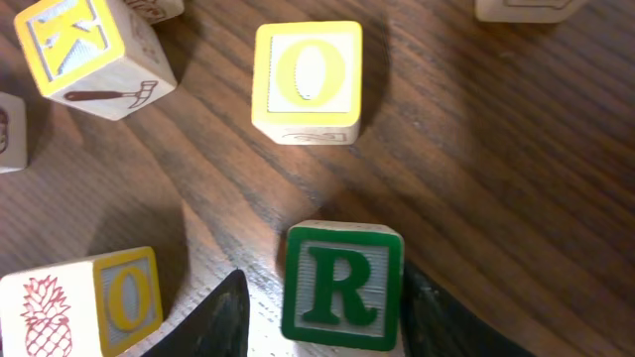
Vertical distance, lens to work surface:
11.5 cm
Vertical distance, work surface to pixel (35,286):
3.0 cm
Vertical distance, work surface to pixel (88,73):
3.0 cm
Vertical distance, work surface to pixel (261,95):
3.0 cm
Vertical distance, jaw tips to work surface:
1.8 cm
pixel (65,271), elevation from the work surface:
3.0 cm
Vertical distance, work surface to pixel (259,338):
0.0 cm
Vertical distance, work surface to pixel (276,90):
2.9 cm
